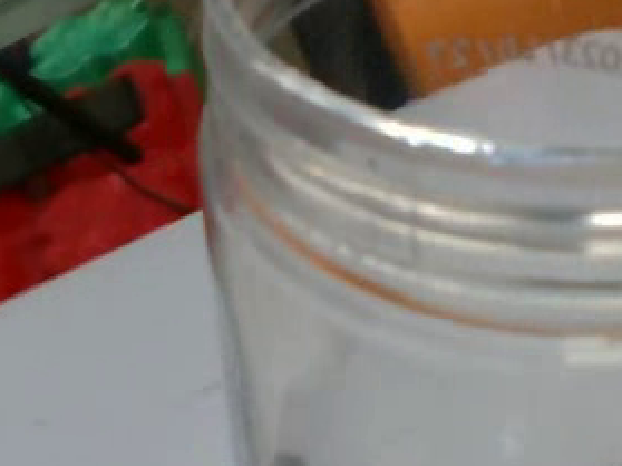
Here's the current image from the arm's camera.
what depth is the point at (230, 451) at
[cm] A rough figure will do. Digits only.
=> 64
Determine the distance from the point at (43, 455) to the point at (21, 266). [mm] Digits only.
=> 299
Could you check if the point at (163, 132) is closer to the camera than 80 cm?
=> No
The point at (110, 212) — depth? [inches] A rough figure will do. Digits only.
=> 38
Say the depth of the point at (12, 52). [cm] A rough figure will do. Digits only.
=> 128
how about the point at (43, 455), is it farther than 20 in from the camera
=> Yes
